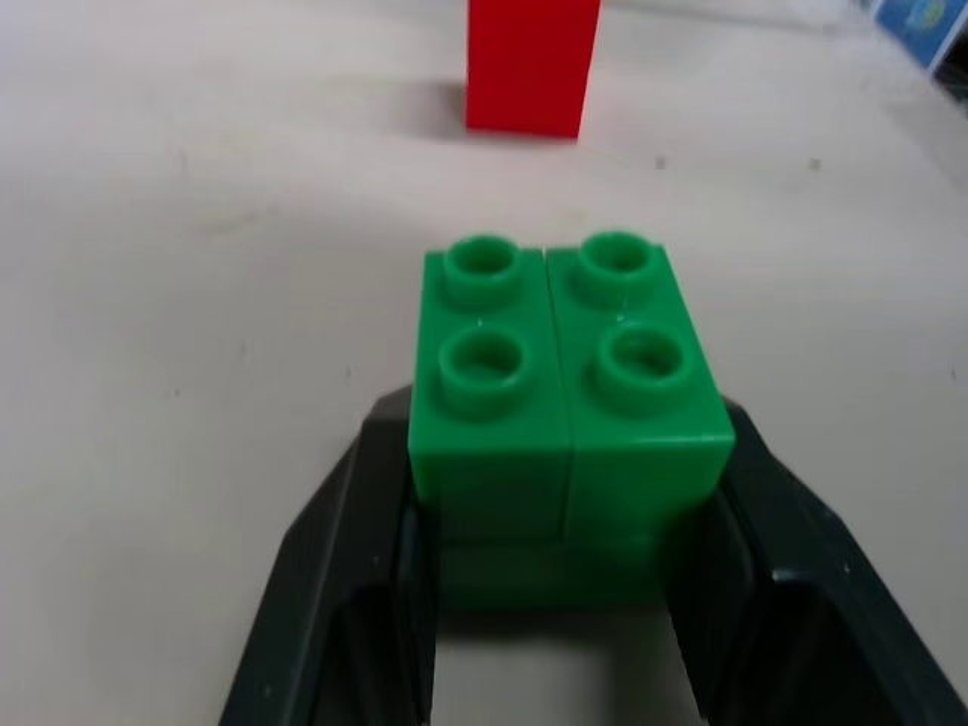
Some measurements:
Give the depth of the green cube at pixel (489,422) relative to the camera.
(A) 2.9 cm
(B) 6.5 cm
(B)
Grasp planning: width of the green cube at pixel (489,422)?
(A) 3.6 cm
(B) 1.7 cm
(B)
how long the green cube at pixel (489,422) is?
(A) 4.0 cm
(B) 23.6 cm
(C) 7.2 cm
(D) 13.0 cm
(A)
